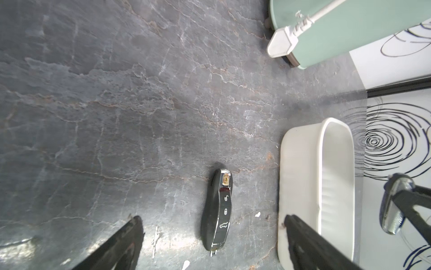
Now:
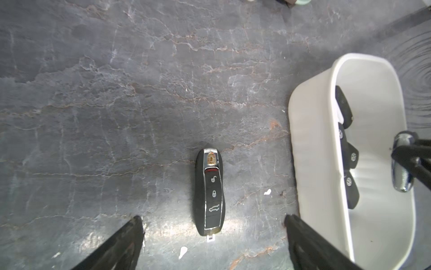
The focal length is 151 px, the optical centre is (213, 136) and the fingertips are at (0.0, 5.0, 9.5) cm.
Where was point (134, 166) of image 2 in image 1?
[160, 175]
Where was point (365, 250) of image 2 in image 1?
out of view
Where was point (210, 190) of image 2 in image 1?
[223, 208]
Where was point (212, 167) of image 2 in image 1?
[225, 187]
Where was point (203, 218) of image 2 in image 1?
[213, 233]
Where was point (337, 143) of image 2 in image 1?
[320, 182]
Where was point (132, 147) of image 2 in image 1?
[161, 157]
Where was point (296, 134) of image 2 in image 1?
[285, 168]
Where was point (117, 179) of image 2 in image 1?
[142, 186]
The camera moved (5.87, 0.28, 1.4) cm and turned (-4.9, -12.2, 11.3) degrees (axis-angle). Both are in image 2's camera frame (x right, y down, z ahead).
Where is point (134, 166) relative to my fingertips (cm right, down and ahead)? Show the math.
In image 1: (160, 175)
Lens distortion: small
Corrected for the turn = (160, 175) rotated by (4.9, 12.2, -11.3) degrees = (201, 166)
Parallax in x = 201 - 134 = 67 px
Pixels from centre = 201 - 213 = -12 px
Depth = (focal length * move right - pixels from centre * move ahead) / parallax = (151 * 5.87 - (-12) * 1.4) / 67 = (886.37 - (-16.8)) / 67 = 903.17 / 67 = 13.5 cm
Right of the camera: about -7.1 cm
Down from the camera: about 2.5 cm
Offset = (right, down, depth) - fingertips = (-7.1, 2.5, 13.5) - (0.0, 5.0, 9.5) = (-7.1, -2.5, 4.0) cm
Between the fingers? no
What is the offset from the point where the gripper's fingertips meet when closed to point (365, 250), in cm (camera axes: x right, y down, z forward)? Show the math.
In image 1: out of view, so can't triangulate
Estimated depth: about 21.6 cm
Right of the camera: about 21.8 cm
Down from the camera: about 15.3 cm
Offset = (right, down, depth) - fingertips = (21.8, 15.3, 21.6) - (0.0, 5.0, 9.5) = (21.8, 10.3, 12.1) cm
Between the fingers? no
